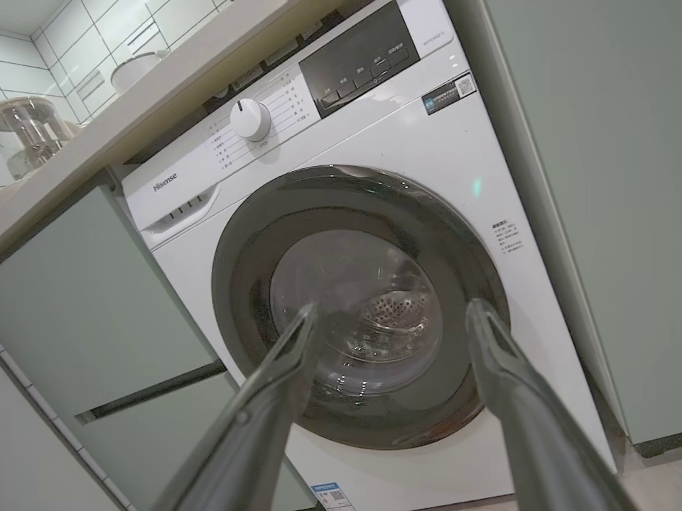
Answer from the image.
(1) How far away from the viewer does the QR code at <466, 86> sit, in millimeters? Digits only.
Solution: 435
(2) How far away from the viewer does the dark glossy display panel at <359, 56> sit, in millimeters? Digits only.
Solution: 458
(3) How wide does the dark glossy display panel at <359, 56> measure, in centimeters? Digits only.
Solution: 8.3
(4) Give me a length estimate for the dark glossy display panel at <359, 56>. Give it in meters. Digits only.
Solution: 0.155
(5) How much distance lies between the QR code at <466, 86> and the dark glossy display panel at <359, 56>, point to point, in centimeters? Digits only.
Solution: 15.0
